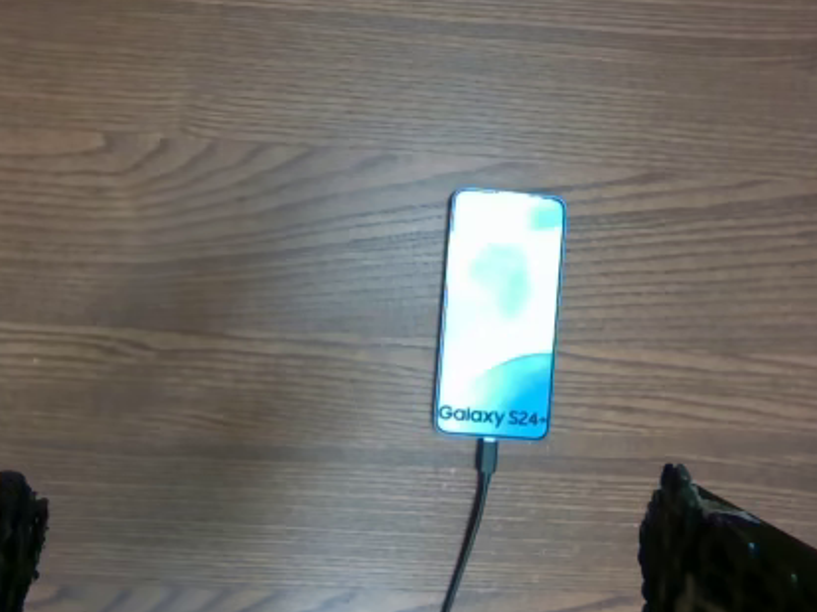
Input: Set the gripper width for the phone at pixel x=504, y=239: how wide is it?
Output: 7.5 cm.
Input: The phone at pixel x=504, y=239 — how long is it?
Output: 15.8 cm.
